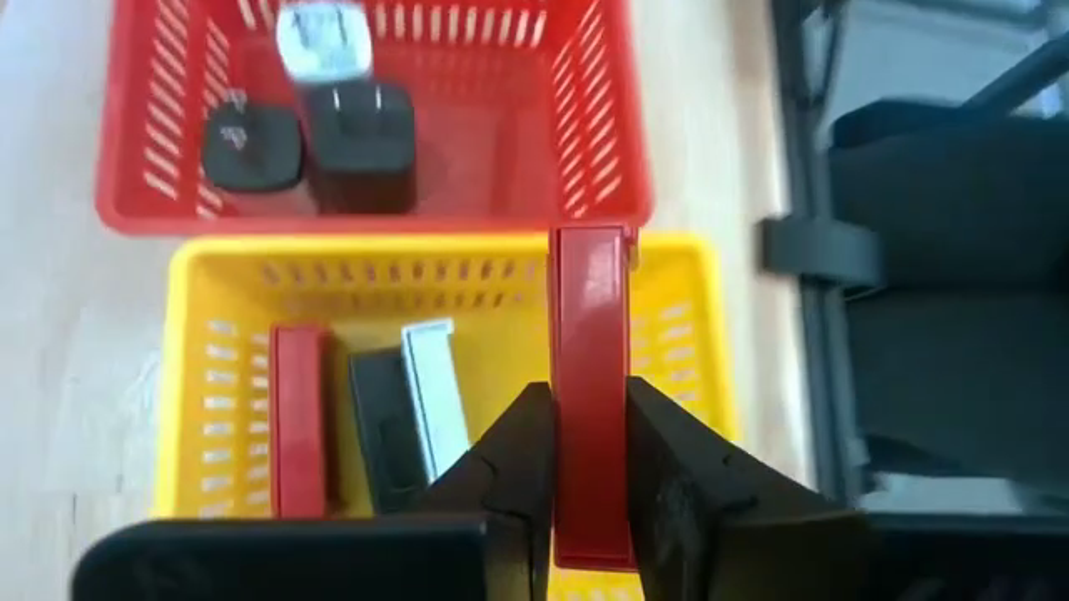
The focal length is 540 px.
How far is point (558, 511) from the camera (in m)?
0.092
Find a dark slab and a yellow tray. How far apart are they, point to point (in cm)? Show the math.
Dark slab: pixel (383, 429), depth ~ 15.9 cm
Yellow tray: pixel (702, 361), depth ~ 16.8 cm
Offset in the image plane ~ 9.8 cm
Depth offset = 16.8 - 15.9 = 0.9 cm
Distance = sqrt(offset in the image plane**2 + depth offset**2) = sqrt(9.8**2 + 0.9**2) = 9.8 cm
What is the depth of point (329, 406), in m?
0.166
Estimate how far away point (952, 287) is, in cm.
62.2
